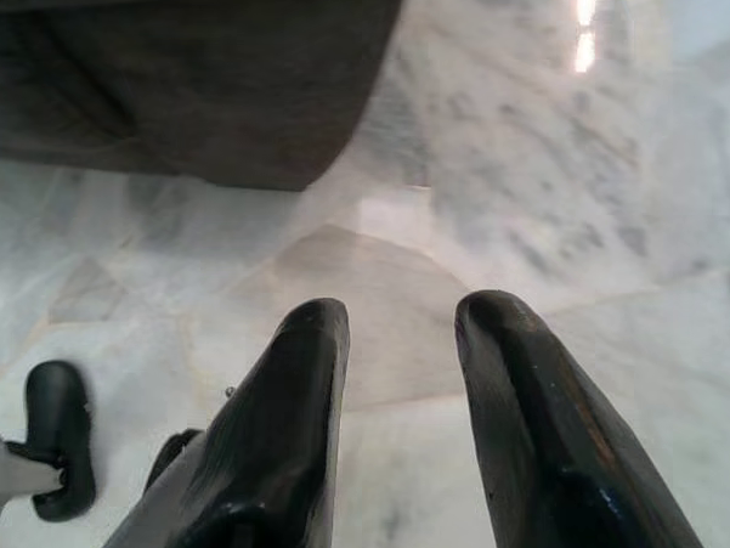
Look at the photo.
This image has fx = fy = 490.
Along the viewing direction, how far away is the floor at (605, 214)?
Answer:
around 27.0 inches
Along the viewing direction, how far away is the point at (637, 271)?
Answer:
around 26.7 inches
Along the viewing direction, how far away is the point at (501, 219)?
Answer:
around 26.4 inches
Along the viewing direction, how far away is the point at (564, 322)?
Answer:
around 26.0 inches
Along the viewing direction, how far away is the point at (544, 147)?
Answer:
around 27.2 inches
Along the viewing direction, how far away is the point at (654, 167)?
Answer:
around 27.7 inches
